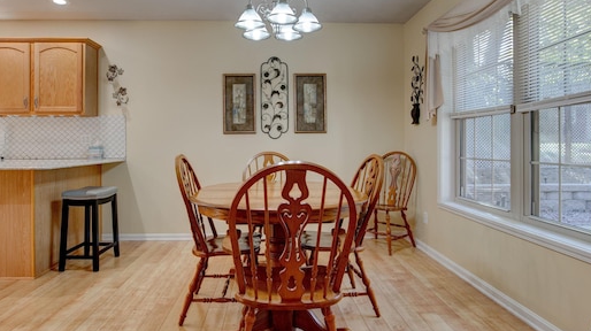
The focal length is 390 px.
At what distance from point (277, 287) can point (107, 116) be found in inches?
130

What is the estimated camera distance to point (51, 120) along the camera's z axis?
4.03 metres

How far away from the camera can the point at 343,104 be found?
14.2ft

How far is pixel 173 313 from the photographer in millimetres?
2377

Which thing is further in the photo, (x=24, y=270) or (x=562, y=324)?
(x=24, y=270)

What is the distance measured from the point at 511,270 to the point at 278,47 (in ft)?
9.81

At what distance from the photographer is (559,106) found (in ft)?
7.34

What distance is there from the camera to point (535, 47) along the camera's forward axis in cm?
242

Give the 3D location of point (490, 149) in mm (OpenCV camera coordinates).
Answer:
(1457, -120, 3017)

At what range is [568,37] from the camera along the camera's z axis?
84.4 inches

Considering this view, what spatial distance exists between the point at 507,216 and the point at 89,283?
3.03 m

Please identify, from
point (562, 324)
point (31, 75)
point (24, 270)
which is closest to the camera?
point (562, 324)

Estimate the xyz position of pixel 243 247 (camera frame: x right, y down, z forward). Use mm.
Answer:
(-295, 457, 2167)

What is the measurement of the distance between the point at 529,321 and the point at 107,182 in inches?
153

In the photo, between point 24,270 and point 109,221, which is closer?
point 24,270

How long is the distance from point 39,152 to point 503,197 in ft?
14.5

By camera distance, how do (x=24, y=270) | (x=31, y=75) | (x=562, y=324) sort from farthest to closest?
(x=31, y=75) → (x=24, y=270) → (x=562, y=324)

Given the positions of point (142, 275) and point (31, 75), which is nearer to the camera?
point (142, 275)

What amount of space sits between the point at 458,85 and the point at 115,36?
3.48m

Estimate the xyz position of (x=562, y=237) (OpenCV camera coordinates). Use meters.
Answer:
(1.43, 0.38, 2.20)

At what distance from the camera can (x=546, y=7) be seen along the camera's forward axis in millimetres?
2305

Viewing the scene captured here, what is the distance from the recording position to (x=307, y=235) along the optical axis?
2.50 meters

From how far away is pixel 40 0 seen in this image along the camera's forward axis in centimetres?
343
